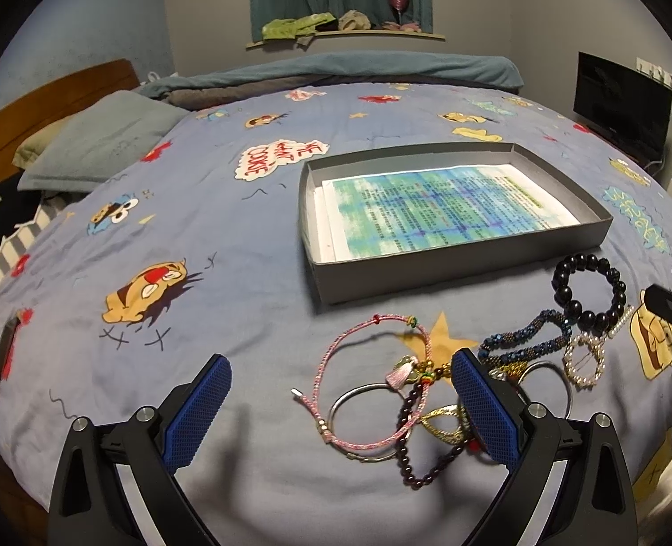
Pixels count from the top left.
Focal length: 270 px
(1) Say which is nearer to the lens: pixel column 280, row 347 or the folded blanket @ column 342, row 72. Answer in a sentence.
Solution: I'd say pixel column 280, row 347.
(2) What distance separates the grey shallow box @ column 453, row 276 from pixel column 421, row 393 (inches)? A rough figure will do. Tell me briefly.
Solution: About 3 inches.
(3) Which one is closer up, pixel column 421, row 393 or the grey shallow box @ column 453, row 276? Answer in a sentence.
Solution: The nearer one is pixel column 421, row 393.
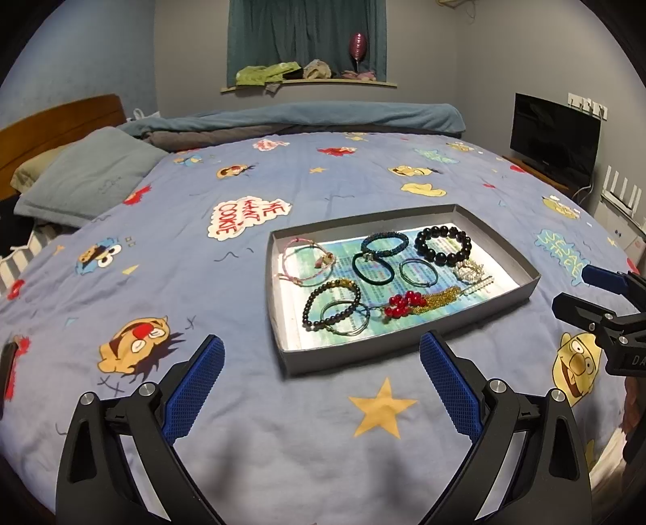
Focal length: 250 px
(4) Say which is nearer to the lens: pixel column 399, row 196 or the folded blue blanket @ column 307, row 117. Answer in a sentence.
Solution: I'd say pixel column 399, row 196.
(5) What distance separates the folded blue blanket @ column 307, row 117 from pixel column 399, row 196 (inches)? A rough figure will do. Tell me briefly.
Solution: About 33 inches.
(6) Which one is closer up, the shallow grey box @ column 408, row 339 or pixel column 150, row 250? Answer in a sentence.
Solution: The nearer one is the shallow grey box @ column 408, row 339.
